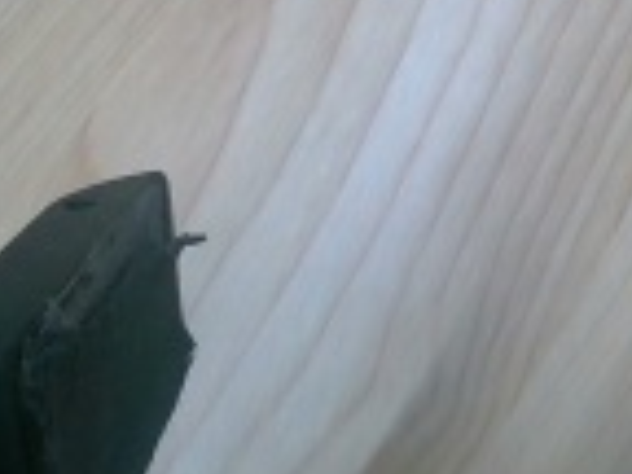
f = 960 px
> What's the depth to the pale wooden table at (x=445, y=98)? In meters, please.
0.152 meters
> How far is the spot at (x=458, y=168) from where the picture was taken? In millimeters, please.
147 millimeters
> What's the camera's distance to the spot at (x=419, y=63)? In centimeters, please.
15.6 centimeters
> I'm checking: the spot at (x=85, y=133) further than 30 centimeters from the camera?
no
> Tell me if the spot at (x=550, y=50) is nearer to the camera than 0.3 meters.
yes
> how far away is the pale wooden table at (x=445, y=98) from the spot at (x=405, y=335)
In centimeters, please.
4.0 centimeters
